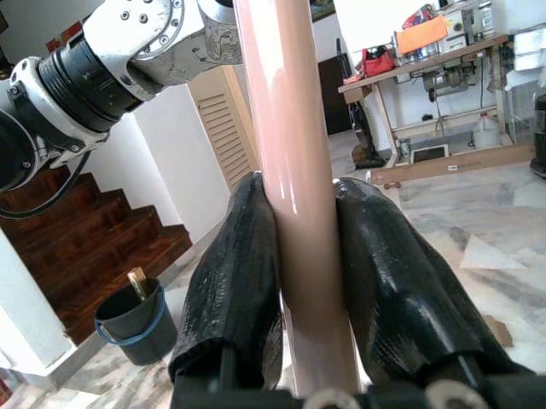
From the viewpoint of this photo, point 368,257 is 64 mm away.
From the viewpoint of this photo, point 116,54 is 204 mm away.
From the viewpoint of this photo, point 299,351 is 85 mm away.
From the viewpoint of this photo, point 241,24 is 81 mm away.
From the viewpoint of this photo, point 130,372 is 1413 mm away.
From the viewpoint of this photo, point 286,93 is 78 mm away.
